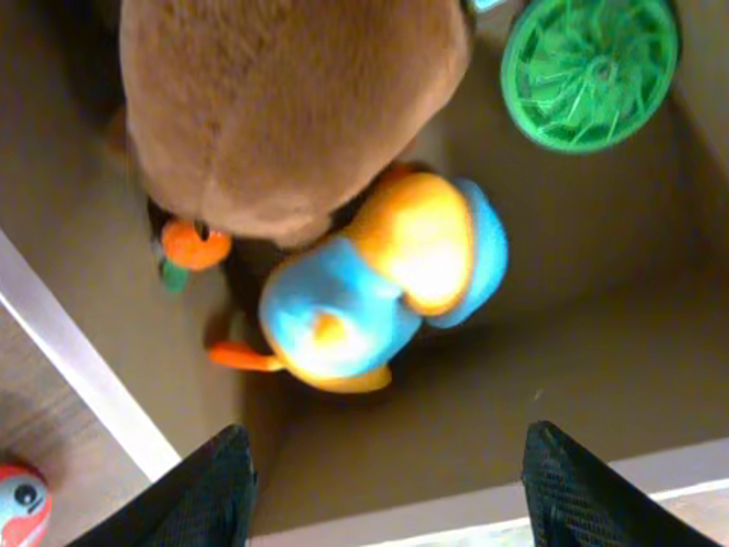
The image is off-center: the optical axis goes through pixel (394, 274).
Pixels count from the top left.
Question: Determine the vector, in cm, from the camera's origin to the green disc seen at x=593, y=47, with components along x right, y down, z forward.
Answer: [6.0, -6.8, 14.7]

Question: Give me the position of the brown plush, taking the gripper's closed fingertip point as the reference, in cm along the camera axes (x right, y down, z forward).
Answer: [-2.6, -7.9, 2.6]

